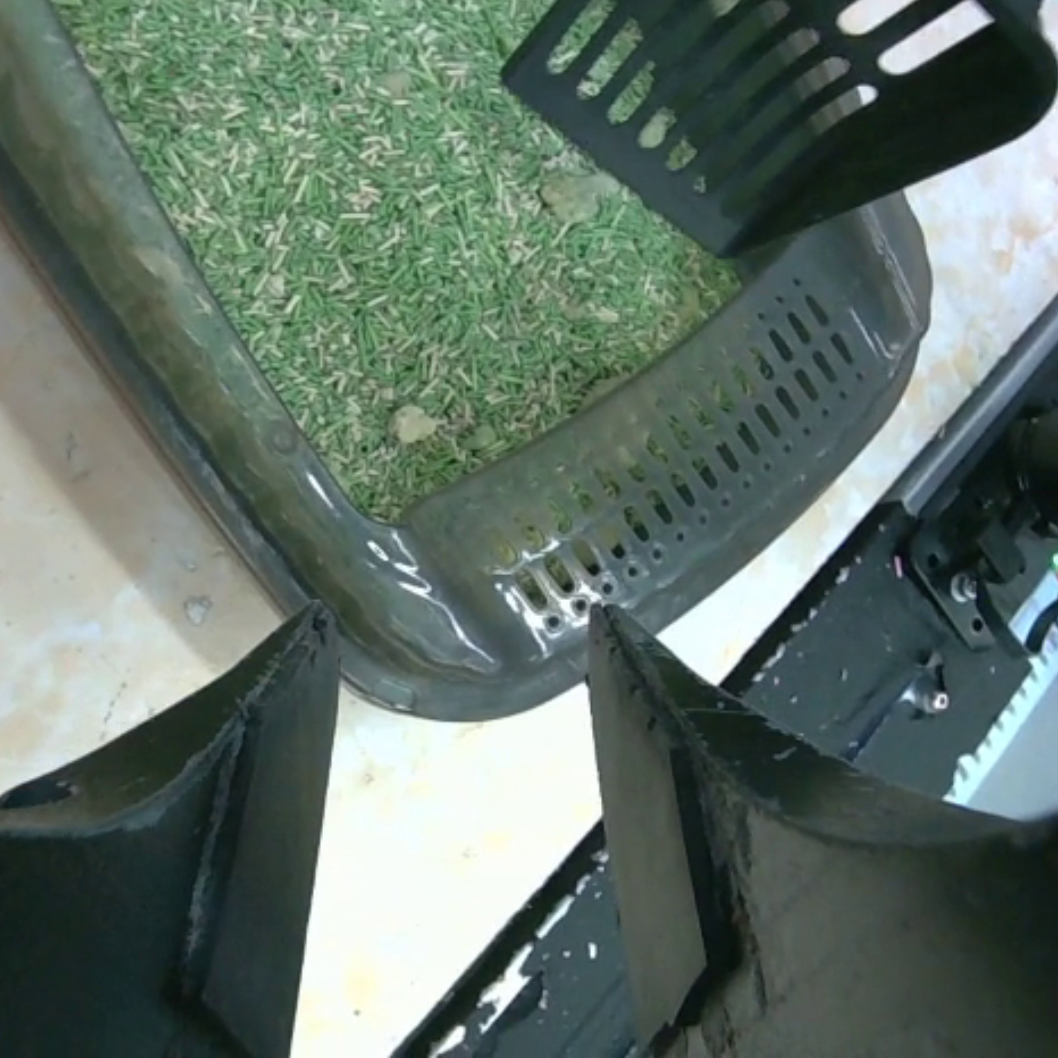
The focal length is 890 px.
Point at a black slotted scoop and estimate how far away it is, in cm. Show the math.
Position in the image: (761, 103)
Edges: (539, 112), (1043, 112)
Span in pixels = 1043 - 539 = 504 px
Physical span ~ 12.6 cm
Depth = focal length * physical span / span in pixels = 890 * 12.6 / 504 = 22.2 cm
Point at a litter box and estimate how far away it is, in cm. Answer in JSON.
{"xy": [666, 484], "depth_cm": 27.4}
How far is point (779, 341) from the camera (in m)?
0.292
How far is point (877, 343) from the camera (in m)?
0.299
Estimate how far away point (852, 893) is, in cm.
4.9
